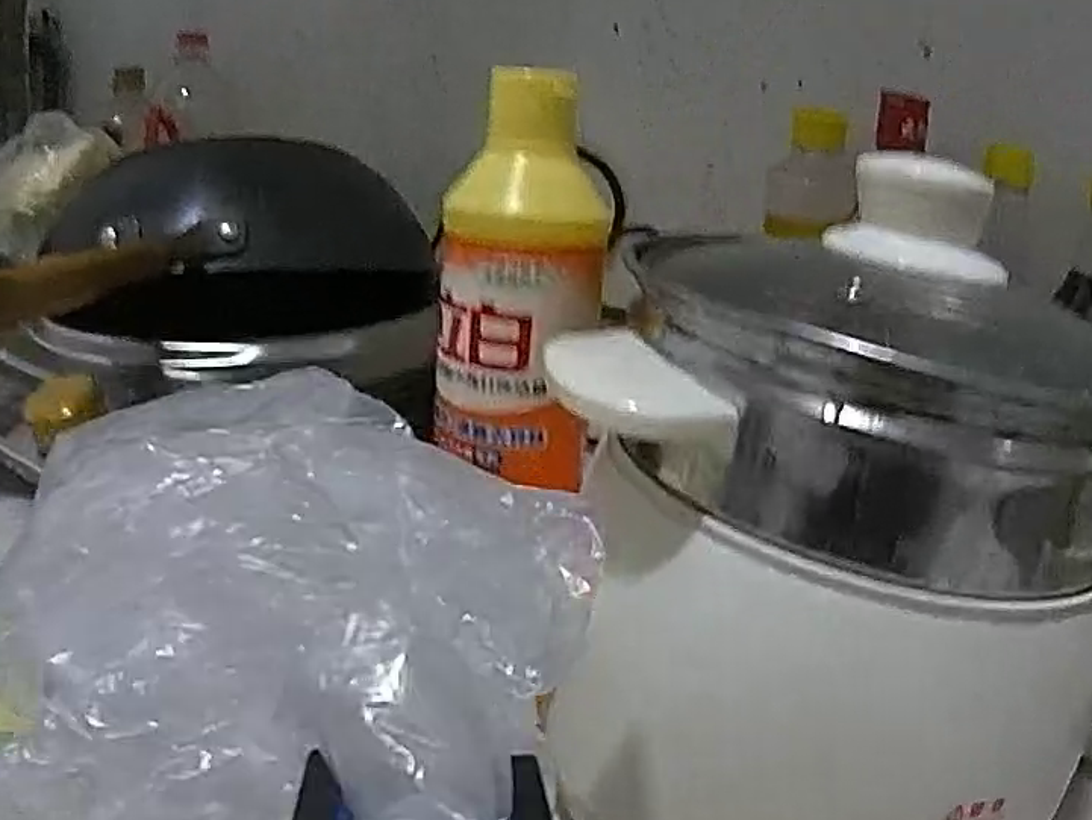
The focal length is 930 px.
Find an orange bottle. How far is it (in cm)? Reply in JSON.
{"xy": [523, 214], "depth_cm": 26.4}
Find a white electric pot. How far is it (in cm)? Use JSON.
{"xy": [868, 473], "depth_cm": 18.5}
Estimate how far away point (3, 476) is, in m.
0.548
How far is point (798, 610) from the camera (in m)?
0.199
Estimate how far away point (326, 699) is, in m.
0.127
